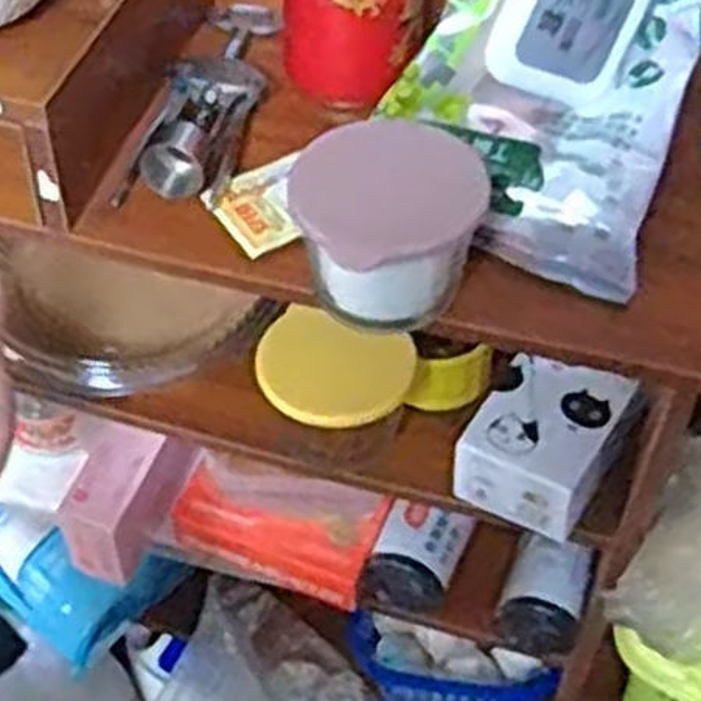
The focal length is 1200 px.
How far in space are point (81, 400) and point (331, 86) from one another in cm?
25.0

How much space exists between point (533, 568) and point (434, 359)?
0.168 meters

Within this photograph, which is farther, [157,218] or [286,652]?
[286,652]

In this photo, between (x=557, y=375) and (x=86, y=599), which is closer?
(x=557, y=375)

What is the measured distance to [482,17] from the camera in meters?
0.601

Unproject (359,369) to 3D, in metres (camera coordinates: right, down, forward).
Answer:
(0.005, 0.011, 0.707)

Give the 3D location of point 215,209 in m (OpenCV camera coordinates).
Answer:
(-0.073, -0.076, 0.646)

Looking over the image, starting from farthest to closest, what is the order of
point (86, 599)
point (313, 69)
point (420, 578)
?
point (86, 599) → point (420, 578) → point (313, 69)

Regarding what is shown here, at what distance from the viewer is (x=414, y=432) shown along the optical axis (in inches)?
30.19

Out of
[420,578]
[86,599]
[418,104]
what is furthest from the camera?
[86,599]

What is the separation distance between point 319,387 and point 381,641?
1.038 feet

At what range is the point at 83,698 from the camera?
0.981m

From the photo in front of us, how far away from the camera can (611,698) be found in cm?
85.1

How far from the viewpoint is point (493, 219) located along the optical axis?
0.624 meters

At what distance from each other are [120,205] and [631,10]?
287 millimetres

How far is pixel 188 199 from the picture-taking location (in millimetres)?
650

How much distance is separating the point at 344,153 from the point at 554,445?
224 millimetres

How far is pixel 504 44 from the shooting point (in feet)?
1.988

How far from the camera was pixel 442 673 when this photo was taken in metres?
0.914

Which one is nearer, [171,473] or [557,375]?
[557,375]

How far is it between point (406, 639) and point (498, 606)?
13.6cm

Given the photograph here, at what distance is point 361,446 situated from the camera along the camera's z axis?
2.453 ft

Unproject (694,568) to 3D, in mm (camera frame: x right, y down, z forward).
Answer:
(182, 116, 660)
